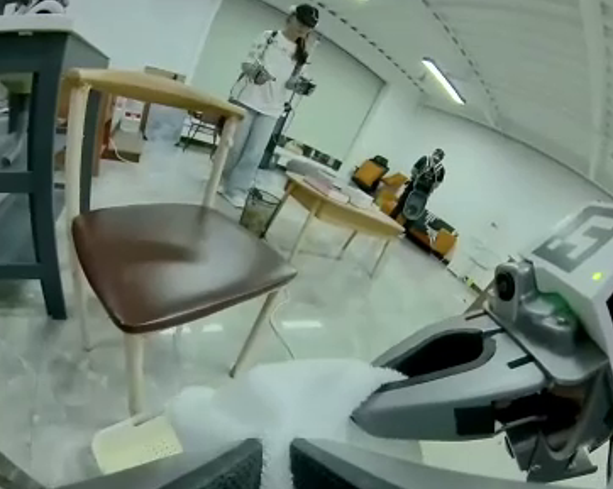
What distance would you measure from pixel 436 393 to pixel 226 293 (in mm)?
344

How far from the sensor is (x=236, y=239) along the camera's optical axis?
56.7 centimetres

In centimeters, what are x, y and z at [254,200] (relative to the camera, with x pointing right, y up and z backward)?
(-31.6, 28.2, -162.0)

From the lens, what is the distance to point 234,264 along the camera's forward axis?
1.548 feet

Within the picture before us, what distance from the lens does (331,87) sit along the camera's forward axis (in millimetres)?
4840

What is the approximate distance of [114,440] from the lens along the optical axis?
0.29 metres

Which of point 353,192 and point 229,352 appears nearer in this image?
point 229,352

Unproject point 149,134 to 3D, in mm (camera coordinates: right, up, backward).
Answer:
(-2024, 1603, -3131)

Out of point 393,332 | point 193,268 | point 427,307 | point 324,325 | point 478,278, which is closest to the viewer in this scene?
point 193,268

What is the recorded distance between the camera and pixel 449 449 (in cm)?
80.4

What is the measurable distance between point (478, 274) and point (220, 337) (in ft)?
15.29

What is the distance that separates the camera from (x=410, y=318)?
179.0 centimetres

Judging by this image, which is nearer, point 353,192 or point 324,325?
point 324,325

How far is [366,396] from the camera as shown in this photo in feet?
0.39

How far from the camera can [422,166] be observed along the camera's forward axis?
4.20 m

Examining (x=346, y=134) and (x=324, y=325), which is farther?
(x=346, y=134)

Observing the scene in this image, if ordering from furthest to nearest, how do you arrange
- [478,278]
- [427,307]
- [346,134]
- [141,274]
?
[346,134] → [478,278] → [427,307] → [141,274]

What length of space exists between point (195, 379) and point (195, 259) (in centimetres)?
42.4

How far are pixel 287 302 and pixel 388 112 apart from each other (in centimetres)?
567.0

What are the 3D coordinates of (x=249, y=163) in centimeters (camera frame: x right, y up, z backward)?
(-48.2, 73.2, -228.2)

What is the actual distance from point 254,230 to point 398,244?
287.2cm

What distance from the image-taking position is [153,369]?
57.8cm

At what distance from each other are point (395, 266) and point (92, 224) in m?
2.74
